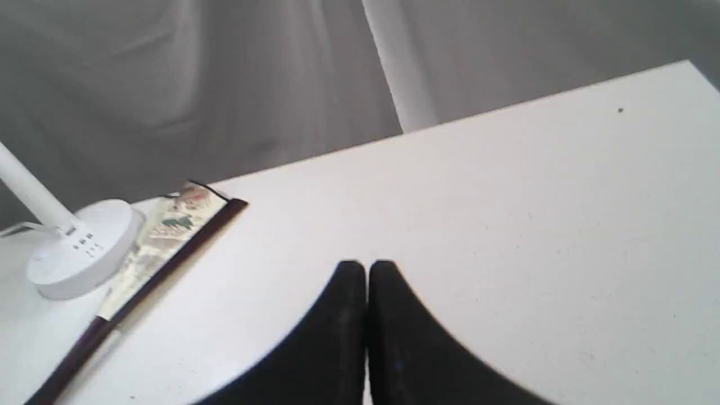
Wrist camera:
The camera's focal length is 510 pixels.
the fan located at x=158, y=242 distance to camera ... 26 inches
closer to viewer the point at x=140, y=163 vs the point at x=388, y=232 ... the point at x=388, y=232
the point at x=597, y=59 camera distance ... 47 inches
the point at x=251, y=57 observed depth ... 53 inches
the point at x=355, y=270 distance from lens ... 4 inches
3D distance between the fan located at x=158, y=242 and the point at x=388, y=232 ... 13 inches
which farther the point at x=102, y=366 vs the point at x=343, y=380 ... the point at x=102, y=366
